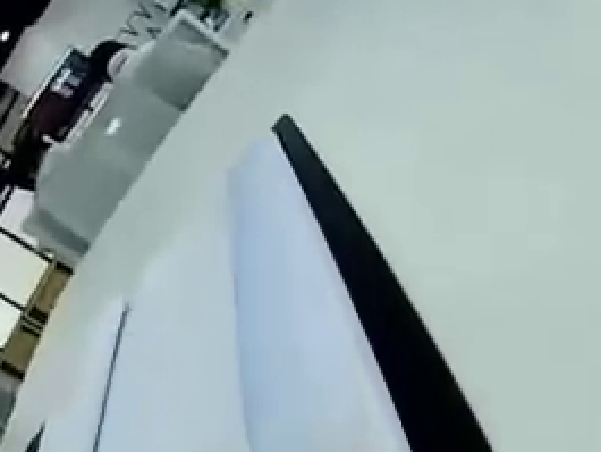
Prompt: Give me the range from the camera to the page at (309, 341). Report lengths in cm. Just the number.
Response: 14.8

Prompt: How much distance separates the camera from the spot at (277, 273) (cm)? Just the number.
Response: 19.5

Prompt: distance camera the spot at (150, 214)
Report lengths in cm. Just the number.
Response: 59.7

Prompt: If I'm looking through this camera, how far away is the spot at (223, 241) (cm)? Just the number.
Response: 27.7

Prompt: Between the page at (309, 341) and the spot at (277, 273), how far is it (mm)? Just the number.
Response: 51

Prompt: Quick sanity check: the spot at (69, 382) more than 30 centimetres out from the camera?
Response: yes

